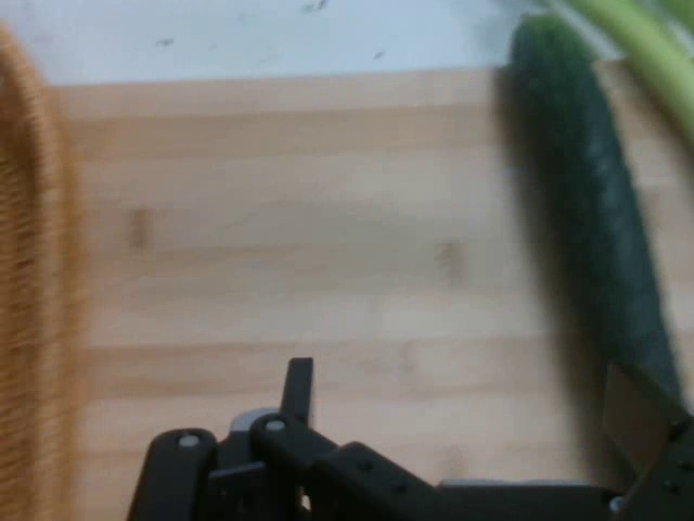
- What depth would a depth sensor at the camera report for the wooden cutting board located at (x=304, y=216)?
- 0.321 meters.
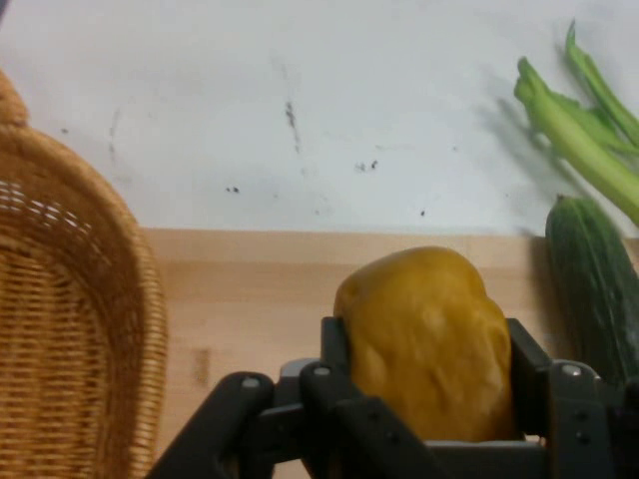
- What depth would a depth sensor at the camera report for the yellow pepper located at (x=429, y=340)?
- 0.151 meters.
